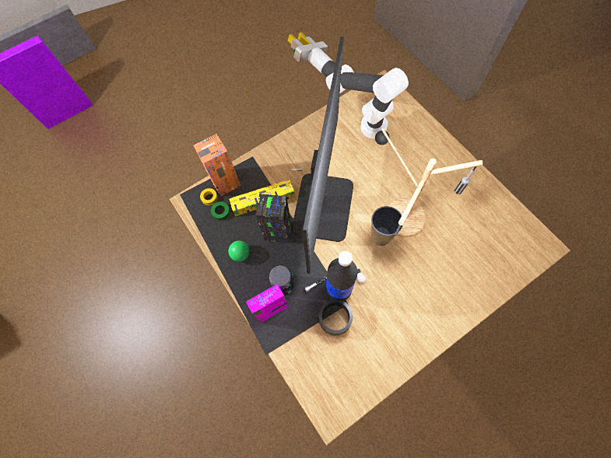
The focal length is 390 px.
Prompt: Guess how far the cup at (x=385, y=225) is from the lens. (in centimeters) A rough figure will do.
Response: 110

Prompt: With the box at (x=268, y=303) as zero, what's the depth of pixel (x=251, y=209) (centimeters)? A rough figure will do.
Response: 26

Prompt: distance the cup at (x=385, y=225) and the box at (x=268, y=303)
(in centimeters) A rough figure will do.
Response: 39

Prompt: How far back from the lens is pixel (x=266, y=232) (centimeters)? A rough figure will do.
Response: 116

Prompt: Could you estimate how far the jar at (x=282, y=278) is from the camera (centimeters)? A rough figure will do.
Response: 107

Prompt: Is pixel (x=323, y=273) nearer to the point the photo was taken from than pixel (x=503, y=40)?
Response: Yes

